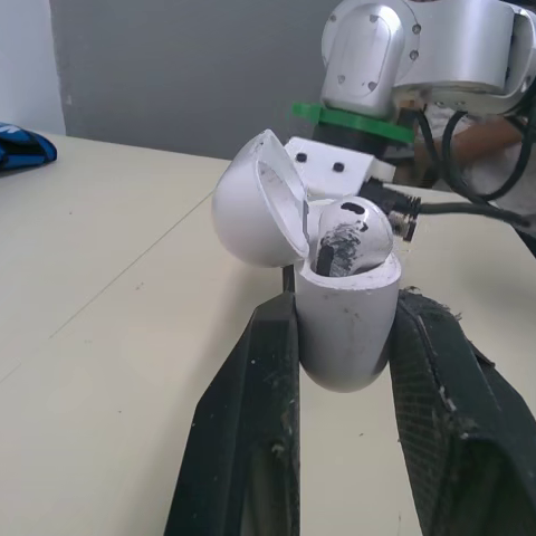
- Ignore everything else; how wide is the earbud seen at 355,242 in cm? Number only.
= 1.3
